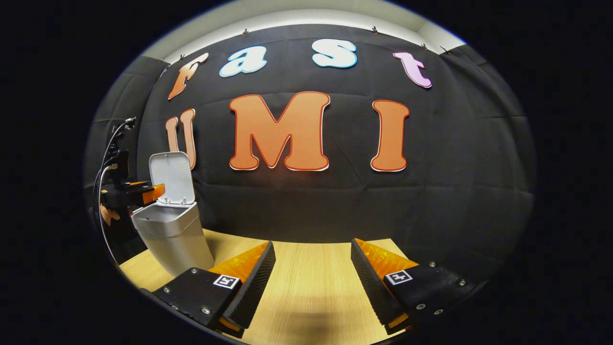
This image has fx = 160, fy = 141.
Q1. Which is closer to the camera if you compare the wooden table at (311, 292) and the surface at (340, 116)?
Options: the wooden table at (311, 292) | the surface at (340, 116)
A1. the wooden table at (311, 292)

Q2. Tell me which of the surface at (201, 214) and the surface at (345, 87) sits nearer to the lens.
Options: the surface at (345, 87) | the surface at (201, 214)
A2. the surface at (345, 87)

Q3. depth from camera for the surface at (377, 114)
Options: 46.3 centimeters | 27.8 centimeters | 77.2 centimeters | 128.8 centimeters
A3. 46.3 centimeters

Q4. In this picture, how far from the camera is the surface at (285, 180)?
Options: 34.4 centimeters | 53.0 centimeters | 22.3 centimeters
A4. 53.0 centimeters

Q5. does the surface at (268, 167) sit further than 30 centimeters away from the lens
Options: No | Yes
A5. Yes

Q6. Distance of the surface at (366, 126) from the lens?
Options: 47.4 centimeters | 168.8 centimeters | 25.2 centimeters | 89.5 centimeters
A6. 47.4 centimeters

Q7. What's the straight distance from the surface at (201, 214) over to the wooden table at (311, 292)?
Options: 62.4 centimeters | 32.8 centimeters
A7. 62.4 centimeters

